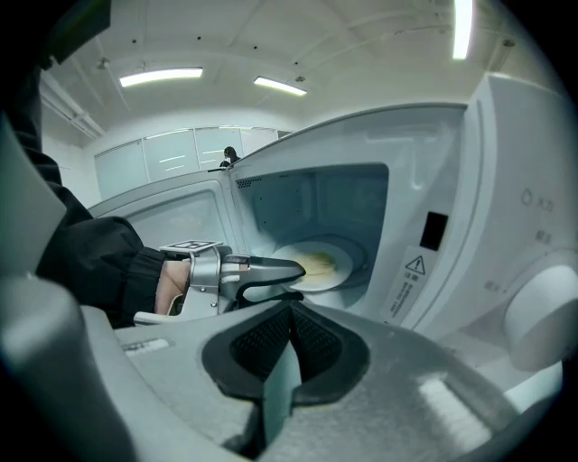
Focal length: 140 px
**Give an estimate of the distance between the surface at (267, 130) and the surface at (206, 139).
[A] 10.8 feet [B] 2.9 feet [C] 5.6 feet [D] 1.5 feet**
C

**Give an estimate of the distance between the surface at (214, 160) and the surface at (274, 130).
[A] 3.6 feet [B] 6.4 feet**
B

**Give an estimate of the distance between the surface at (308, 120) and the surface at (280, 124).
[A] 3.2 feet [B] 2.1 feet [C] 0.9 feet [D] 1.4 feet**
A

**From where this photo was taken, how far away is the surface at (206, 139)?
[A] 5.3 feet [B] 2.4 feet [C] 7.8 feet [D] 3.6 feet**
C

